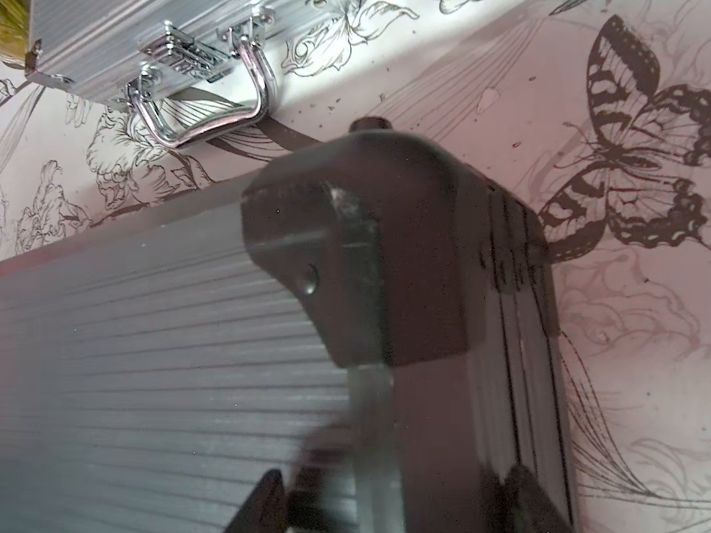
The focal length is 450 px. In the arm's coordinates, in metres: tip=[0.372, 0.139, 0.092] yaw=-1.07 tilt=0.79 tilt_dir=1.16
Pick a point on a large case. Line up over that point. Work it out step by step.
Large case: at (171, 343)
Spot straight below the gripper: (397, 497)
Offset right in the image ≈ -0.062 m
Offset up in the image ≈ 0.027 m
Image right, in the arm's axes = (cos(yaw), sin(yaw)) = (cos(-1.07), sin(-1.07)) = (0.480, -0.877)
Image up, in the arm's axes = (-sin(yaw), cos(yaw)) = (0.877, 0.480)
Move = offset right × image right + offset up × image up = -0.062 × (0.480, -0.877) + 0.027 × (0.877, 0.480) = (-0.006, 0.067) m
Target = tip + move = (0.372, 0.139) + (-0.006, 0.067) = (0.366, 0.206) m
Length of the move = √((-0.006)² + 0.067²) = 0.067 m
Already lined up (within 0.02 m)? 0.067 ≥ 0.02, so no
